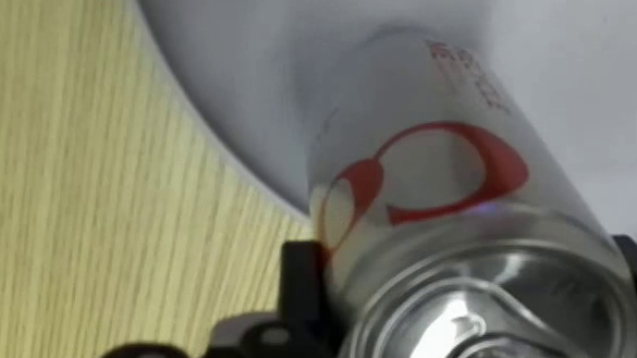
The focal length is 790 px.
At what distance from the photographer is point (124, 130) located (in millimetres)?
238

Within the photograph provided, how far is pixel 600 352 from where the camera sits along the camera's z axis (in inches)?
5.38

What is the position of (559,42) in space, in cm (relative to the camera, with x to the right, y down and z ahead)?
(7.1, -4.0, 23.5)

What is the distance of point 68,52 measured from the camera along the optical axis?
226mm

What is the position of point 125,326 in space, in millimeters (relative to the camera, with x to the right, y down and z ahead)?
(-67, 51, 274)

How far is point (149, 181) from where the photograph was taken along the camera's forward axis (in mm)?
248

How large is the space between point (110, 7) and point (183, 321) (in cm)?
11.2

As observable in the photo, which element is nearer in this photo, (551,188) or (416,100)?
(551,188)

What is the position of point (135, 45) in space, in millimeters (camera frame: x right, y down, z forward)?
(-52, -38, 227)

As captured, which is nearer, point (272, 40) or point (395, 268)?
point (395, 268)

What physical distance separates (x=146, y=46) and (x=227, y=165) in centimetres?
4.5

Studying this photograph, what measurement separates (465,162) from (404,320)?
3.4cm

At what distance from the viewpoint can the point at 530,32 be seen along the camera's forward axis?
0.763 feet

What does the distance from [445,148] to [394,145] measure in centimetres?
1.2

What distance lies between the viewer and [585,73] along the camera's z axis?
241 millimetres

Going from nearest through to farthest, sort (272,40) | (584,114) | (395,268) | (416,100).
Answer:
1. (395,268)
2. (416,100)
3. (272,40)
4. (584,114)

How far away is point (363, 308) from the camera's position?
5.29 inches

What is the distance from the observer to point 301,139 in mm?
239

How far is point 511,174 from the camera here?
14.8 centimetres

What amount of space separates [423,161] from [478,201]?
0.019 m

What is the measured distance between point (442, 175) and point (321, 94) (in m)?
0.088

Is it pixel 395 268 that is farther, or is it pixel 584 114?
pixel 584 114

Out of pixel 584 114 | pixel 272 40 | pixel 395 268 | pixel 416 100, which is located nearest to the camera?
pixel 395 268
